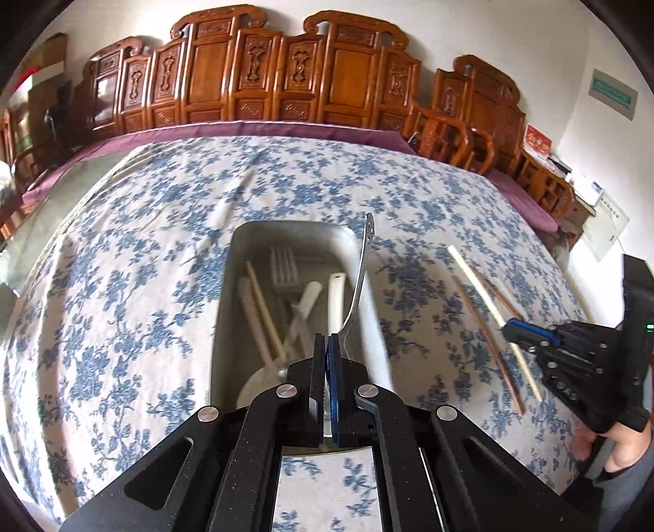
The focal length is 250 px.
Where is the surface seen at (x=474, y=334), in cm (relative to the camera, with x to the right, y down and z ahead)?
(17.6, 6.6, 25.7)

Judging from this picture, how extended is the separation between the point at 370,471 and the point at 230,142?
2.132 feet

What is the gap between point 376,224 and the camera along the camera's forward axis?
359mm

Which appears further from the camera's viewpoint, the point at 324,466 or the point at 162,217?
the point at 162,217

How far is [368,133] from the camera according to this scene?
3.325 feet

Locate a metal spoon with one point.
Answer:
(361, 270)

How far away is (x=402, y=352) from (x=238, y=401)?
0.157 metres

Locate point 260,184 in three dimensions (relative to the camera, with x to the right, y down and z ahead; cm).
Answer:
(-11.0, -15.7, 39.0)

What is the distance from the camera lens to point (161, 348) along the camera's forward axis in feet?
0.634

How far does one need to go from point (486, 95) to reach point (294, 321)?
5.281 ft

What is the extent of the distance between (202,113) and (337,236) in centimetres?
121.5

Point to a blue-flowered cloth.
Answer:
[122, 286]

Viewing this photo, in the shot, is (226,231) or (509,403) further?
(226,231)

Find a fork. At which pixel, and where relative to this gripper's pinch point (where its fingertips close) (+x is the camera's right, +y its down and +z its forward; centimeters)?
(283, 265), offset (-4.6, -4.8, 13.6)

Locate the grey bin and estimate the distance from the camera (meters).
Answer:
(222, 302), 0.186 meters

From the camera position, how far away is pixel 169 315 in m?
0.216

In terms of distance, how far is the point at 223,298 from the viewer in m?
0.189

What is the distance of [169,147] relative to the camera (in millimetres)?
472

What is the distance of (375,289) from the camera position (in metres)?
0.279

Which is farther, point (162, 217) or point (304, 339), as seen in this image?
point (162, 217)

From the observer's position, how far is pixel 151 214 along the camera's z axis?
1.012 feet
